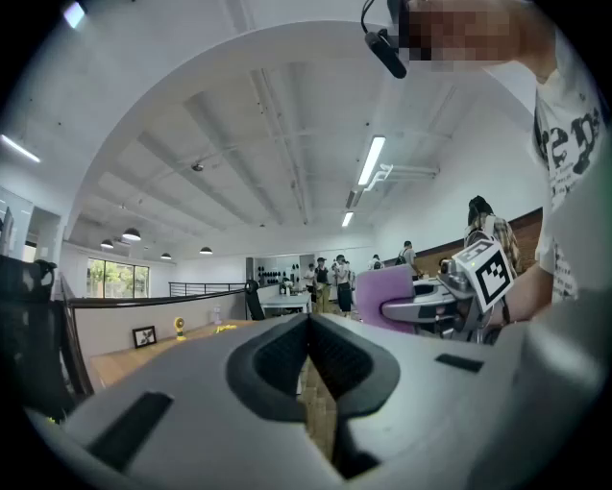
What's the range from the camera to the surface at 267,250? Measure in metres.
It's about 5.548 m away.
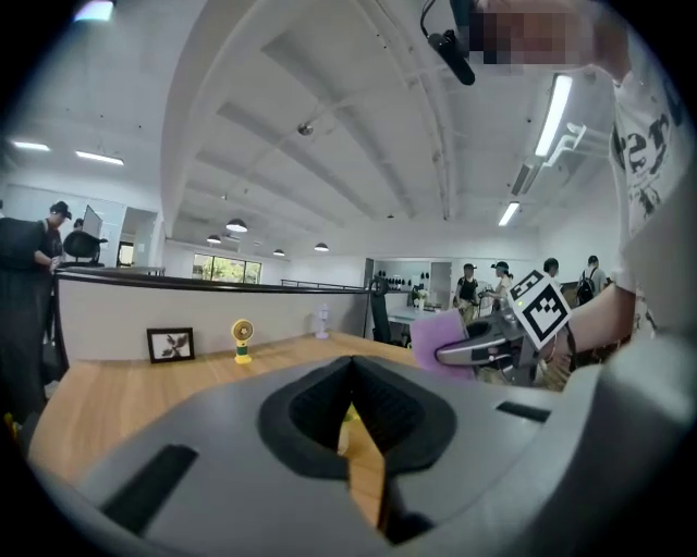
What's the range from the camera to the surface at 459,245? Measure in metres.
It's about 4.305 m away.
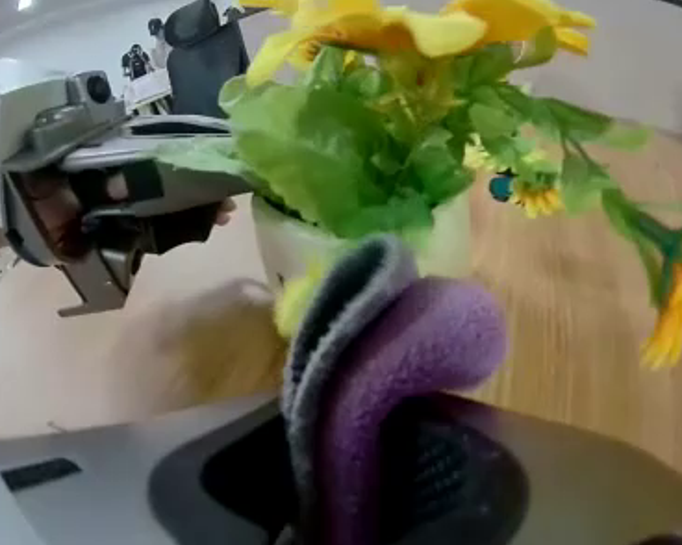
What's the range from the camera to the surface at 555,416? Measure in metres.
It's about 0.113 m away.
